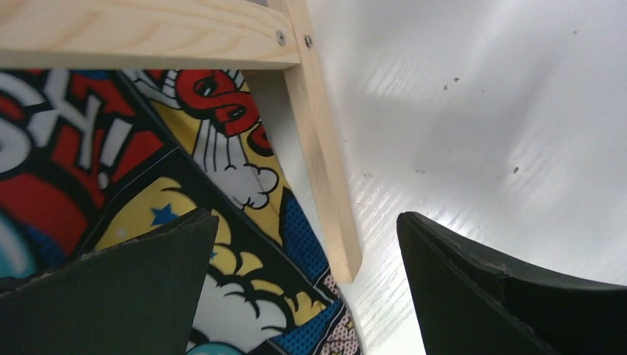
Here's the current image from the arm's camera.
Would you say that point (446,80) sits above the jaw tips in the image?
Yes.
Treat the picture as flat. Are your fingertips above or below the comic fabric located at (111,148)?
In the picture, the fingertips are below the comic fabric located at (111,148).
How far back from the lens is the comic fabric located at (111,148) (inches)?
I'd say 6 inches.
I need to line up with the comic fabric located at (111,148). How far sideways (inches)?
Maybe 3 inches left.
